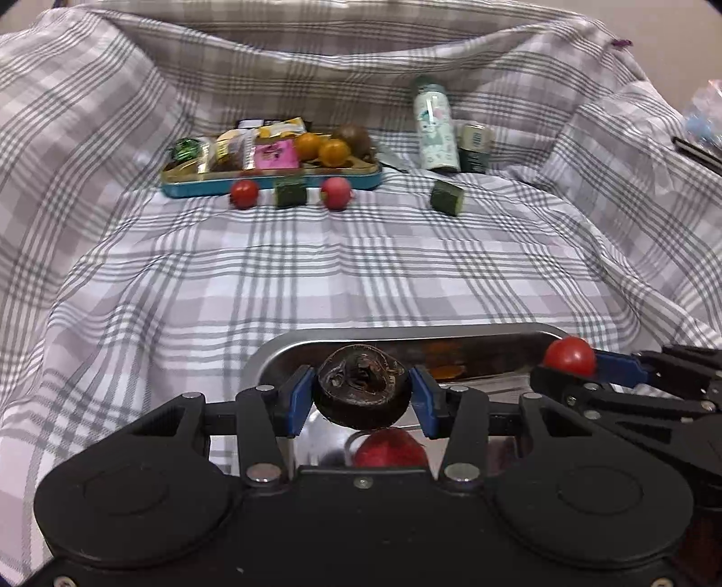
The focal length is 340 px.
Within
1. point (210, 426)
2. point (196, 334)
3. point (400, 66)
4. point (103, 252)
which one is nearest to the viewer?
point (210, 426)

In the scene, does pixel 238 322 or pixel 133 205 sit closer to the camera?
pixel 238 322

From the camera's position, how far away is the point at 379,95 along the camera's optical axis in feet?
1.769

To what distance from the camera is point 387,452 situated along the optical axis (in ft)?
0.495

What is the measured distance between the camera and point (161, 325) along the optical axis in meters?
0.210

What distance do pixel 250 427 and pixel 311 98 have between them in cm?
59.6

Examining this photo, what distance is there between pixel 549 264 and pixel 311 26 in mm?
524

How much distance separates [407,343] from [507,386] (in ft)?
0.295

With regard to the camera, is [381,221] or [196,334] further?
[381,221]

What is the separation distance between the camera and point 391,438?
0.158m

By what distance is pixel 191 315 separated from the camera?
22.4cm

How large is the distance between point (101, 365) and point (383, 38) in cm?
61.7

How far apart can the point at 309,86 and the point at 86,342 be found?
0.529m

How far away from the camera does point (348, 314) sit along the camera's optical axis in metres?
0.247

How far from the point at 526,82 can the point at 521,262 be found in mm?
400

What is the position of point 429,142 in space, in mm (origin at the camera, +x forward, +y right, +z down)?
(511, 107, -253)

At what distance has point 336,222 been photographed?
0.352 meters

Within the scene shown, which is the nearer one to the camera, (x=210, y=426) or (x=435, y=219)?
(x=210, y=426)

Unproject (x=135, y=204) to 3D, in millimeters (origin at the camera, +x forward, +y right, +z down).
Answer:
(345, -291, -115)

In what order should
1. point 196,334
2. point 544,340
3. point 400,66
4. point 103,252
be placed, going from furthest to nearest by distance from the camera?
point 400,66 → point 103,252 → point 544,340 → point 196,334

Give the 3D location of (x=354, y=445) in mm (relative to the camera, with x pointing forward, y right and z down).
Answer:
(187, -6, 90)

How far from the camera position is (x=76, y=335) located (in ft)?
0.501

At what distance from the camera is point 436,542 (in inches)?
1.69
